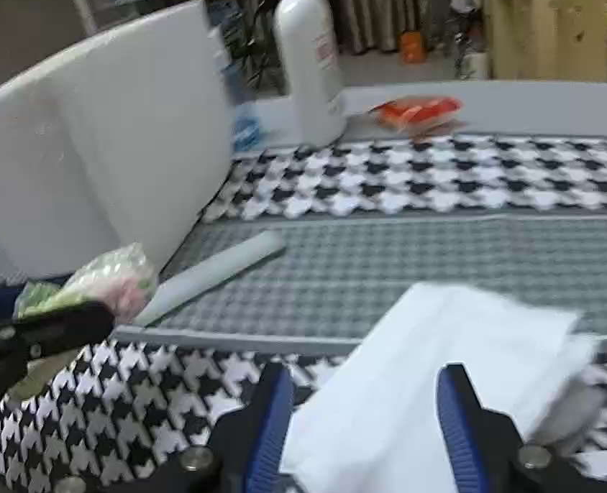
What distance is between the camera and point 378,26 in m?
3.386

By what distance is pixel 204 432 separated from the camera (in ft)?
0.630

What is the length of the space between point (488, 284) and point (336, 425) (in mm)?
115

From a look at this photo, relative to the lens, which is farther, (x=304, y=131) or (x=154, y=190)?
(x=304, y=131)

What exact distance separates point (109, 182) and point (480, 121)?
0.330m

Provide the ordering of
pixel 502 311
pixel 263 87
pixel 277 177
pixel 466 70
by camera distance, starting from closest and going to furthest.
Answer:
pixel 502 311
pixel 277 177
pixel 466 70
pixel 263 87

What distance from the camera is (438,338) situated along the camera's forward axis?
175mm

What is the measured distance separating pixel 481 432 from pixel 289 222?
24.6 centimetres

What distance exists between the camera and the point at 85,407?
21.9 cm

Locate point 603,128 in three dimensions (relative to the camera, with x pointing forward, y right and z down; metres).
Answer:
(0.338, 0.280, -0.116)

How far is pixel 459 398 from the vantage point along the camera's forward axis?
0.094m

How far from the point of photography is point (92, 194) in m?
0.243

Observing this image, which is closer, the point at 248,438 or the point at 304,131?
the point at 248,438

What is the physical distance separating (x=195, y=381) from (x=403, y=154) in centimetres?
24.8

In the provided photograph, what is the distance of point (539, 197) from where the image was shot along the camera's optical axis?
10.88 inches

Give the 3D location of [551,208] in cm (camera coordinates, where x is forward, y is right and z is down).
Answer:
(26.4, 16.6, -2.7)

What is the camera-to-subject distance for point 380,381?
175 millimetres
